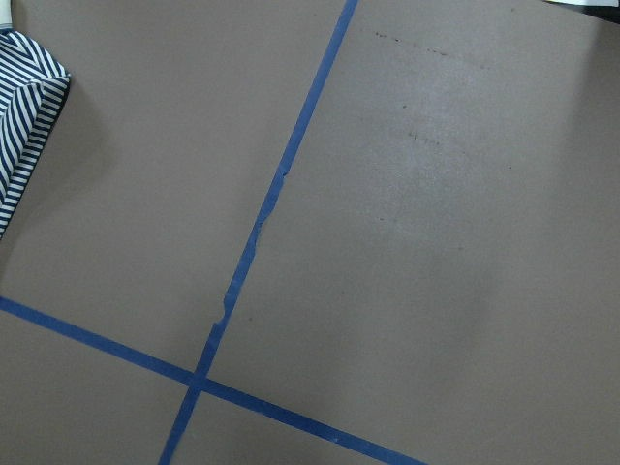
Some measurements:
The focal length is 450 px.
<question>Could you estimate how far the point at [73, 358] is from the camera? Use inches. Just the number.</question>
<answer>13.6</answer>
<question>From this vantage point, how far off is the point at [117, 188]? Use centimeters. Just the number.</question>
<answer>37.3</answer>
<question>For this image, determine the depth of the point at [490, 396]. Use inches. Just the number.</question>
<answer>13.2</answer>
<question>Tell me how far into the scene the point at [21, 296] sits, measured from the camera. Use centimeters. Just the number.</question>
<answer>35.7</answer>
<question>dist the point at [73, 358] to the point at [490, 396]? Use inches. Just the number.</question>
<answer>12.6</answer>
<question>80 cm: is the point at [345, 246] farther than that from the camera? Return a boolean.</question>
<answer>False</answer>
